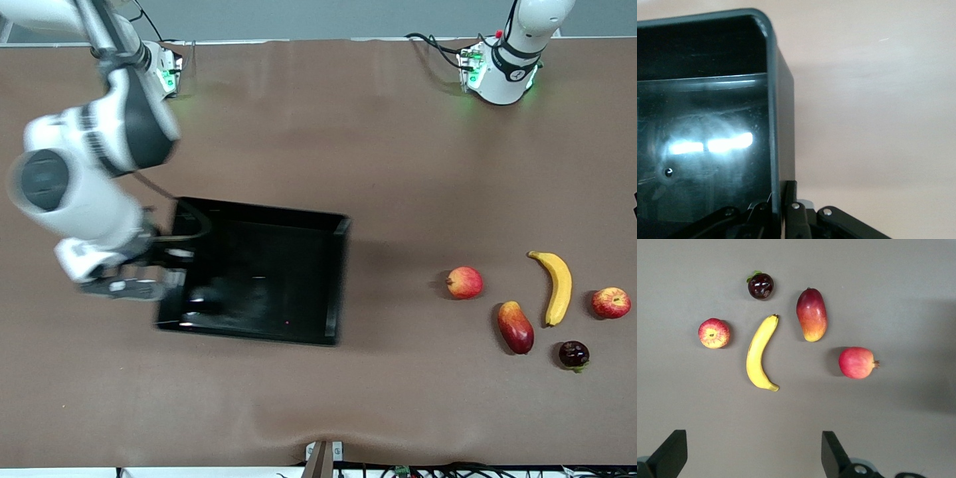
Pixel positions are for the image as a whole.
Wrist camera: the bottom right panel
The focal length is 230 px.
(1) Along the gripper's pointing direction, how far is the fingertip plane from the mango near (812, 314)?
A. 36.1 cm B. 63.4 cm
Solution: A
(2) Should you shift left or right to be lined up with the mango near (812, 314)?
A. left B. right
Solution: B
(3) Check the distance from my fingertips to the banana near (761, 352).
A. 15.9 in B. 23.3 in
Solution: A
